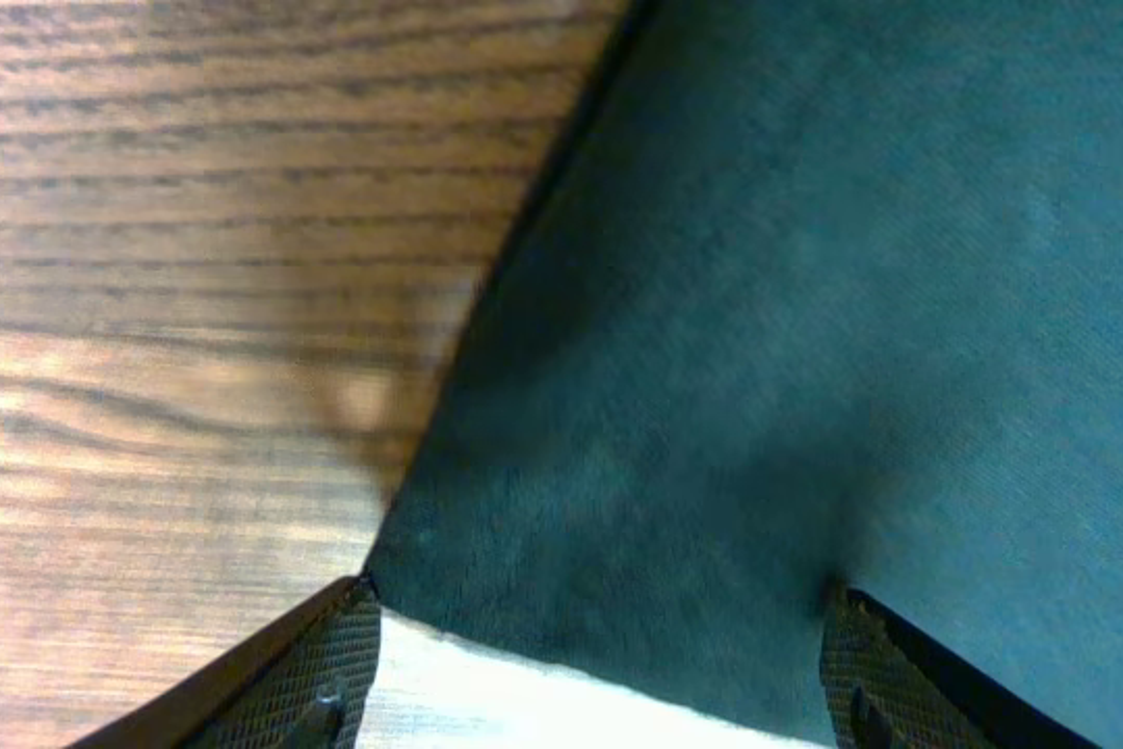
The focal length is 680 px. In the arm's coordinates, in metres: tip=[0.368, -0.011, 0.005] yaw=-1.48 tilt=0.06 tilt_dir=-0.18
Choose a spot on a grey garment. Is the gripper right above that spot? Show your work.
Grey garment: pixel (864, 352)
Spot straight below the gripper: (599, 569)
Offset right in the image ~ 0.035 m
Offset up in the image ~ 0.036 m
Image right, in the arm's axes = (cos(yaw), sin(yaw)) = (cos(-1.48), sin(-1.48)) = (0.091, -0.996)
Image up, in the arm's axes = (-sin(yaw), cos(yaw)) = (0.996, 0.091)
Move = offset right * image right + offset up * image up = 0.035 * (0.091, -0.996) + 0.036 * (0.996, 0.091) = (0.039, -0.032) m
Goal = tip + move = (0.368, -0.011) + (0.039, -0.032) = (0.407, -0.043) m
Length of the move = sqrt(0.039**2 + (-0.032)**2) = 0.050 m
Lined up (within 0.02 m)? 0.050 >= 0.02, so no
